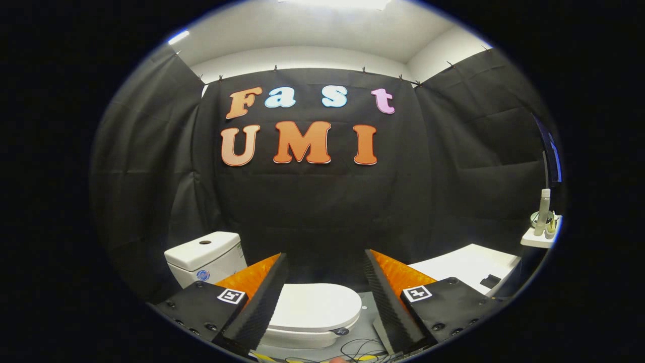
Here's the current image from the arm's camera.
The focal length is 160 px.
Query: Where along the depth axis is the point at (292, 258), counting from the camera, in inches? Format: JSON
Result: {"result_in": 40.9}
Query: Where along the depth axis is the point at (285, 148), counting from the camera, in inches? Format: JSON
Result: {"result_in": 41.0}
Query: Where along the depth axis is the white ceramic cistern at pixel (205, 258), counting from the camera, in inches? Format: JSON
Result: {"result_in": 13.3}
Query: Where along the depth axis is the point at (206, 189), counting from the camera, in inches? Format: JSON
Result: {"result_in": 40.3}
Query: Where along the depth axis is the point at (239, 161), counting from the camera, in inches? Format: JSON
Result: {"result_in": 40.0}
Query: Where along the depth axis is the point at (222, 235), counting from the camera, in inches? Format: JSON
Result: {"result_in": 21.6}
